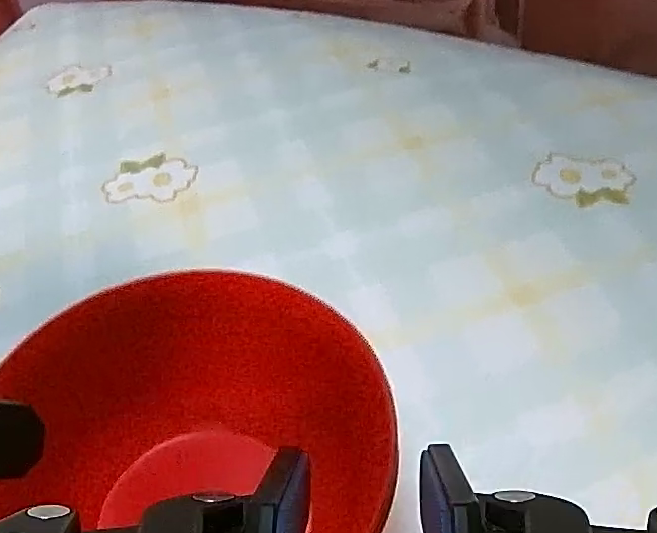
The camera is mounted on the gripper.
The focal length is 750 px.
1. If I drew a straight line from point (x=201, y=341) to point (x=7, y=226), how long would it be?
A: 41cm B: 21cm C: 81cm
B
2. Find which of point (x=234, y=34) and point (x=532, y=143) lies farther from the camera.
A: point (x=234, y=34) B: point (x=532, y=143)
A
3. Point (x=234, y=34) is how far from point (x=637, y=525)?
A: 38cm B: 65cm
A
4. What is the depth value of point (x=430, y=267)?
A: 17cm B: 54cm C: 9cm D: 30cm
D
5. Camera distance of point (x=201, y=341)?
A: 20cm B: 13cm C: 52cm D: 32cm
A
